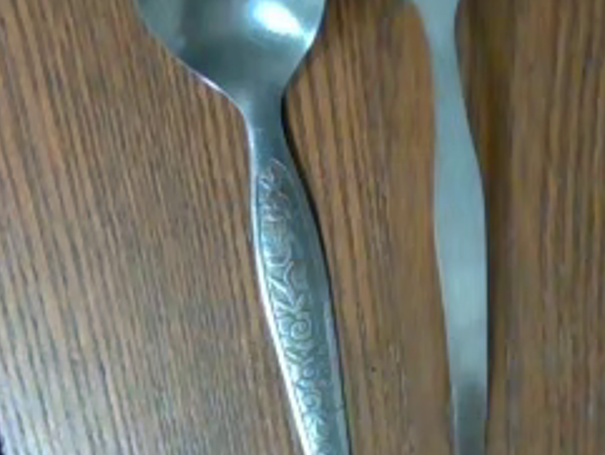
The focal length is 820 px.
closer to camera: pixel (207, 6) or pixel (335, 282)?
pixel (207, 6)
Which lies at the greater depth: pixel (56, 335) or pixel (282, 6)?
pixel (56, 335)
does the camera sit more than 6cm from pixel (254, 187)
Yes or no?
yes
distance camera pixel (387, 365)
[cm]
15.5
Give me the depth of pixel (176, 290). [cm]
14.7
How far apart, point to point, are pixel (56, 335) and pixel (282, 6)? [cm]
7.0
